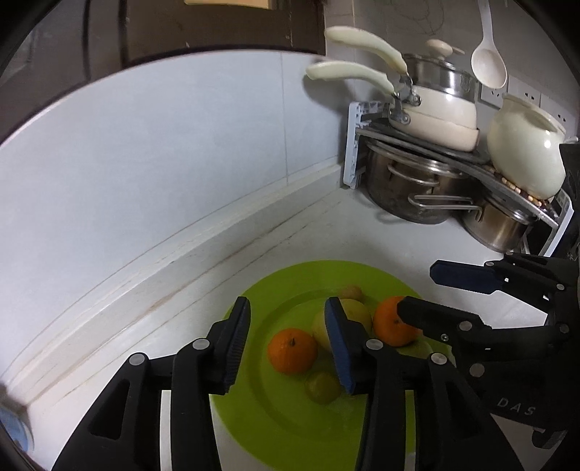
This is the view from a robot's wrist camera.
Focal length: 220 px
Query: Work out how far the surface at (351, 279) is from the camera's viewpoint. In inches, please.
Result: 9.2
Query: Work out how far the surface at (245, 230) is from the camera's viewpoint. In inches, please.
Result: 11.3
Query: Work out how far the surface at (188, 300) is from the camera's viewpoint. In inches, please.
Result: 9.3
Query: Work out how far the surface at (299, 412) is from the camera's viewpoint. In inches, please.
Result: 5.6
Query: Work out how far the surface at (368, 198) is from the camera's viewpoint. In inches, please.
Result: 15.2
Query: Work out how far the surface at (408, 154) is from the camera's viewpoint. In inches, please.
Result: 10.2
